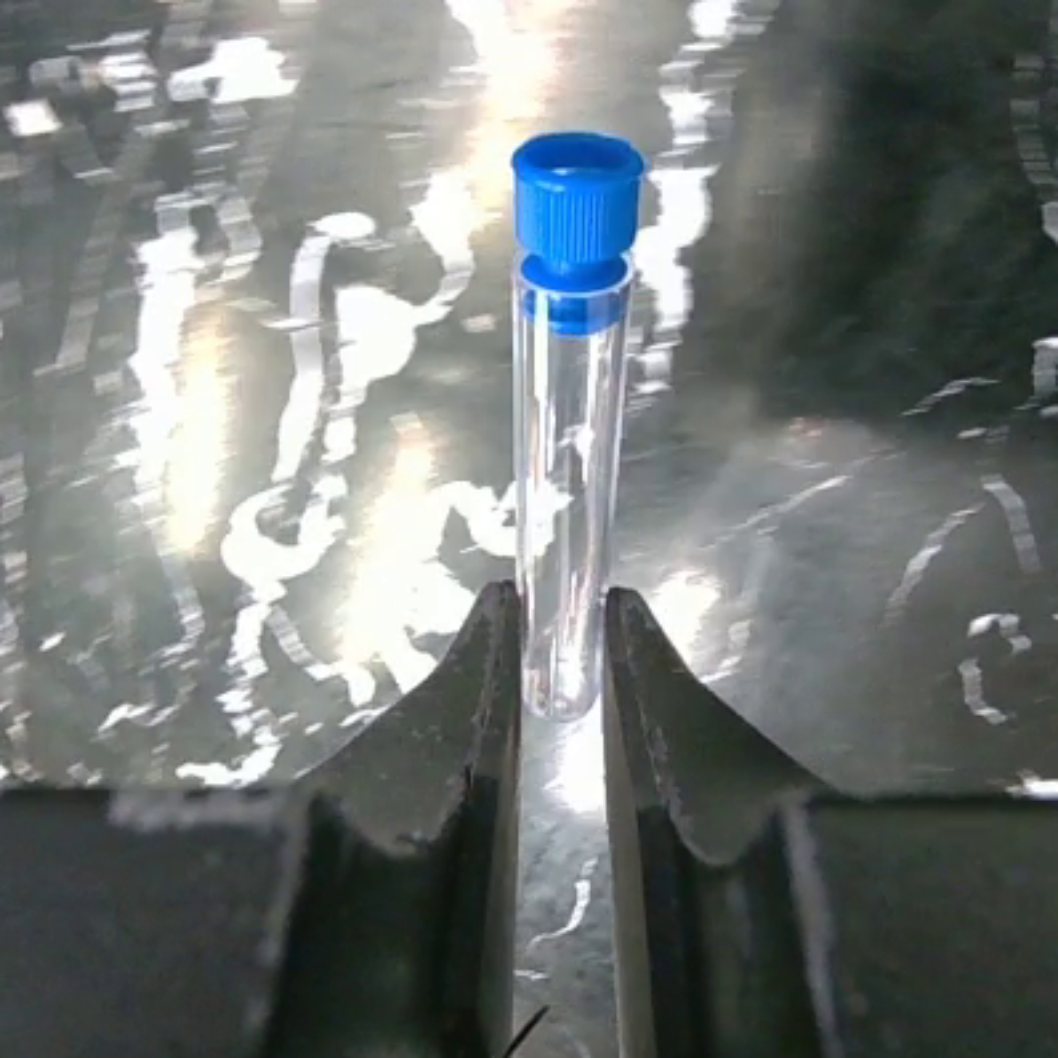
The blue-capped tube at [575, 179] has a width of 1.3 cm.
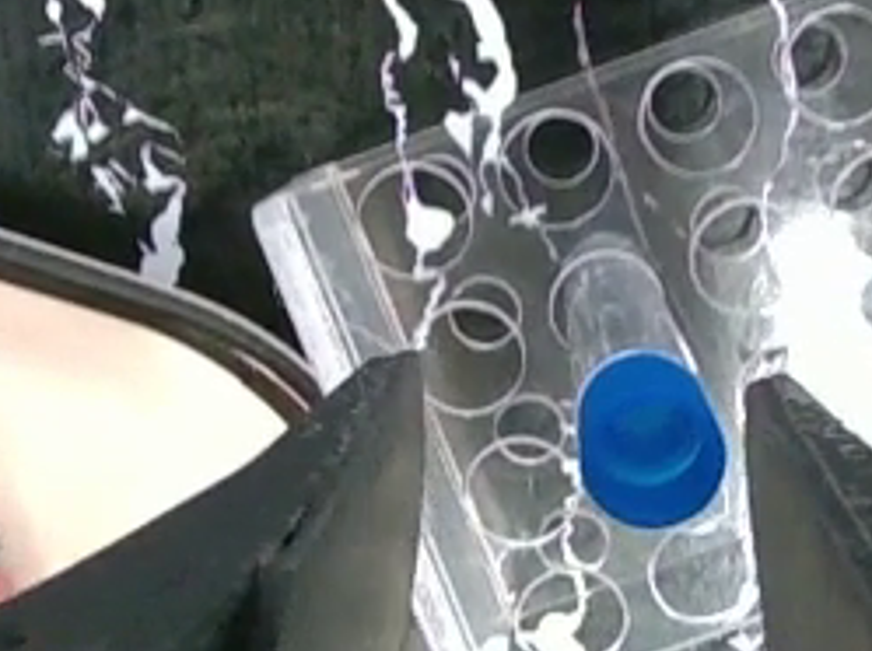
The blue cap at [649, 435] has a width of 1.3 cm.
